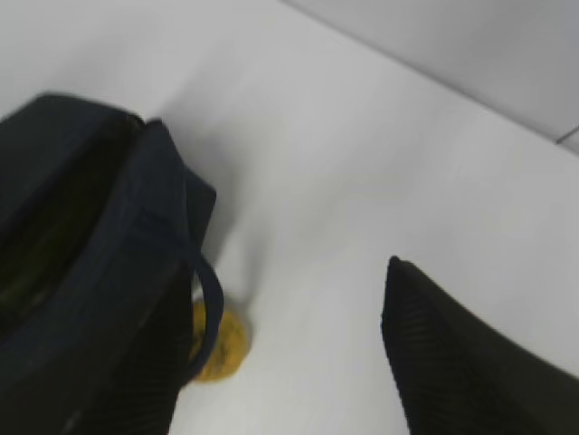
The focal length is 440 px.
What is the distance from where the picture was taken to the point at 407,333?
10.2 cm

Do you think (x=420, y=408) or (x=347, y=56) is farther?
(x=347, y=56)

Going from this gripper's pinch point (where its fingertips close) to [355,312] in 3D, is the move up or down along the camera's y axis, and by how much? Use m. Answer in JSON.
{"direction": "down", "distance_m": 0.081}

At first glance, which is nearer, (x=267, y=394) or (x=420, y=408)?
(x=420, y=408)

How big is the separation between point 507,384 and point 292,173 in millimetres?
397

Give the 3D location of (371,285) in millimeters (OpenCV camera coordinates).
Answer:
(77, 82, 431)

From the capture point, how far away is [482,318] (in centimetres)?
42.1

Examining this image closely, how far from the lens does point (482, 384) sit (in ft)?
0.223

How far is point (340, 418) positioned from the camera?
405mm

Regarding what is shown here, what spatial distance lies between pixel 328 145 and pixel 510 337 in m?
0.253

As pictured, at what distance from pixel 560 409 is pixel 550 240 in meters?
0.434

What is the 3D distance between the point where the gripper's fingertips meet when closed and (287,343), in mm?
318

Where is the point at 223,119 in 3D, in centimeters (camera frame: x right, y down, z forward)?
(-7.3, -8.7, 47.7)

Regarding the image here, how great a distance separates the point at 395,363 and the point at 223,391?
341mm

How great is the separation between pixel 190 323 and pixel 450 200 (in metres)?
0.381

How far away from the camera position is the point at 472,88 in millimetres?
474

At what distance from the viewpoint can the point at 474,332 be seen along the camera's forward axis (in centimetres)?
8.4

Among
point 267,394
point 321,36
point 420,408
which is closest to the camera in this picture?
point 420,408

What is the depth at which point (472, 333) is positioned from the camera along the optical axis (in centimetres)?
8.4

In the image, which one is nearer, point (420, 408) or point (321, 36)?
point (420, 408)

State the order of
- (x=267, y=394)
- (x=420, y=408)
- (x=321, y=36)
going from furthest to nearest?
(x=321, y=36) → (x=267, y=394) → (x=420, y=408)

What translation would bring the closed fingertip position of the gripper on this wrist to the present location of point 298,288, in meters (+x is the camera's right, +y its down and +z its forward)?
(0.008, 0.060, 0.310)

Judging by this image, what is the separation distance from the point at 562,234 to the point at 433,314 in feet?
1.378

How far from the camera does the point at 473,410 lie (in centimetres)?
7.0

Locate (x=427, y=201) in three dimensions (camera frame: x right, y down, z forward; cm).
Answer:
(13.7, 0.1, 44.9)

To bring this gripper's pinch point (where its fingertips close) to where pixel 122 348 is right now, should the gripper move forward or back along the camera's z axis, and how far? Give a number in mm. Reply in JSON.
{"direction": "back", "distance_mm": 43}

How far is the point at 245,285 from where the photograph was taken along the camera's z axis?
1.420ft
